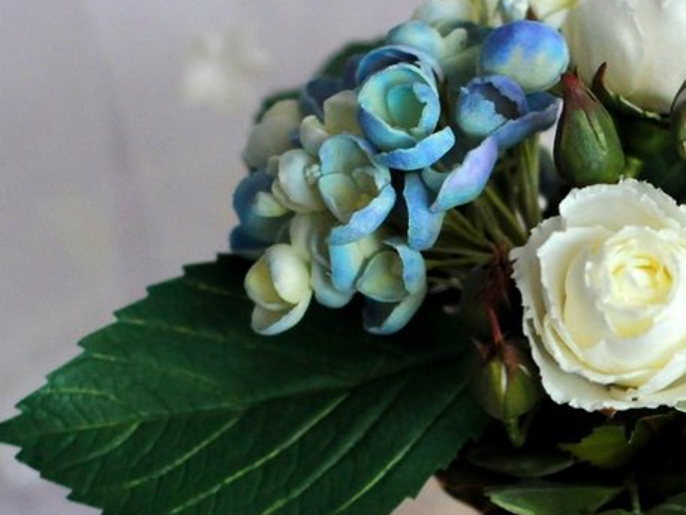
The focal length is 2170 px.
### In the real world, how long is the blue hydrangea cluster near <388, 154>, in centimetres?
7 cm or so.

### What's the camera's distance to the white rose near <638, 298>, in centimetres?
The depth is 35 cm.

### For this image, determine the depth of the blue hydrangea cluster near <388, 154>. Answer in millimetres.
The blue hydrangea cluster near <388, 154> sits about 362 mm away.

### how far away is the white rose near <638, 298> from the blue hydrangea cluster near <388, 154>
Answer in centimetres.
Estimated: 5 cm.

